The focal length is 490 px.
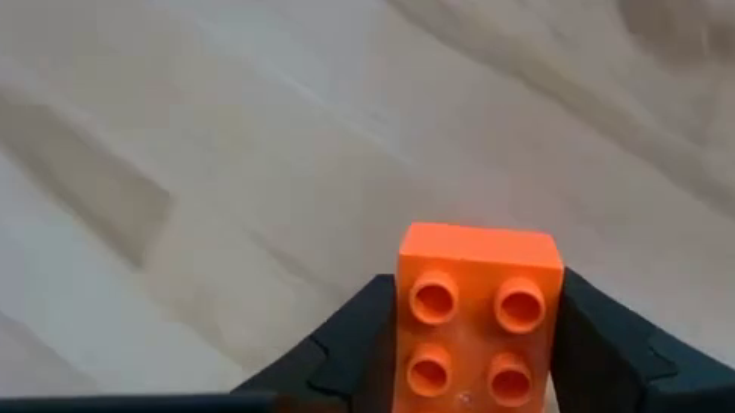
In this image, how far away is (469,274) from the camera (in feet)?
0.295

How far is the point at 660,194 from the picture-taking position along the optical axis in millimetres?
114

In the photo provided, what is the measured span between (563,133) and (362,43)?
0.056 metres

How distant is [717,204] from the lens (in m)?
0.111

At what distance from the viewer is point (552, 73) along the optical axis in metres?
0.116

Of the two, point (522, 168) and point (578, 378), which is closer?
point (578, 378)

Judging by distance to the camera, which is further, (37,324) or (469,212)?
(37,324)

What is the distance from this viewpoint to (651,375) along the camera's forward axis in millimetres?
58

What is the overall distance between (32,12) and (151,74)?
4.2 centimetres

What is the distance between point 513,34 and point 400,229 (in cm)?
5.9

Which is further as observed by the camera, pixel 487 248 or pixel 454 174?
pixel 454 174

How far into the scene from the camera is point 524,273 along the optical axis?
88 millimetres

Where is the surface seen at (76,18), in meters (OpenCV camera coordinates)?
(-0.084, -0.055, 0.152)

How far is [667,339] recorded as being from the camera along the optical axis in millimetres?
67

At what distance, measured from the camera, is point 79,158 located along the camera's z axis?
0.163 metres

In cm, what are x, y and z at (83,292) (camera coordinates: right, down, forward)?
(-9.5, 2.9, 17.6)

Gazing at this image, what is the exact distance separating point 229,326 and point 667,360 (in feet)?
0.431

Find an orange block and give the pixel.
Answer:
[472, 351]
